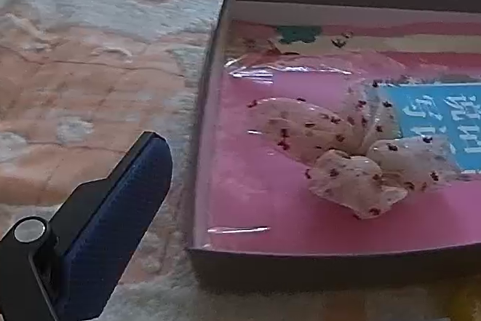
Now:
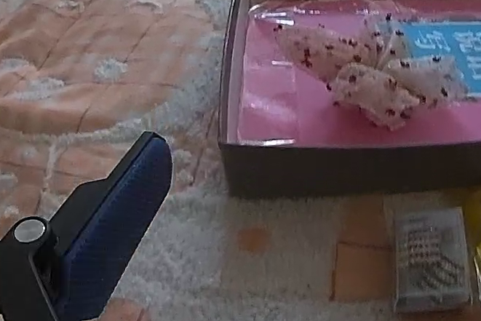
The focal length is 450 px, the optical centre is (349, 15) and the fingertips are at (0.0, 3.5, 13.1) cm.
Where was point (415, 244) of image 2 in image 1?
out of view
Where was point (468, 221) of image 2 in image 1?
out of view
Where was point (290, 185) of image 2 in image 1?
[264, 279]
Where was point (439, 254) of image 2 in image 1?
out of view
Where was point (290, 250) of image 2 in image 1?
out of view
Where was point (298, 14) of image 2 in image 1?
[278, 72]
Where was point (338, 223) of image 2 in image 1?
out of view
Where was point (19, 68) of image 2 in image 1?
out of view
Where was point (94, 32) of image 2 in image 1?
[59, 82]
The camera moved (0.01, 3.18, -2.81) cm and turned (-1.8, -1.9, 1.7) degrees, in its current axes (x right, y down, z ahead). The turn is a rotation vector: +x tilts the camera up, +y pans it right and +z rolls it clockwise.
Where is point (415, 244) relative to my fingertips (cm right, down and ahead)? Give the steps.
In image 1: out of view, so can't triangulate
Depth by eye ≈ 16.6 cm
Right of the camera ≈ 2.7 cm
Down from the camera ≈ 9.4 cm
Offset = (right, down, depth) - fingertips = (2.7, 9.4, 16.6) - (0.0, 3.5, 13.1) = (2.7, 5.9, 3.5) cm
Between the fingers? no
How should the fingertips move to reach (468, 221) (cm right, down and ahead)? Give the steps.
In image 1: out of view, so can't triangulate
Depth by eye ≈ 18.9 cm
Right of the camera ≈ 5.6 cm
Down from the camera ≈ 9.6 cm
Offset = (right, down, depth) - fingertips = (5.6, 9.6, 18.9) - (0.0, 3.5, 13.1) = (5.6, 6.1, 5.8) cm
Between the fingers? no
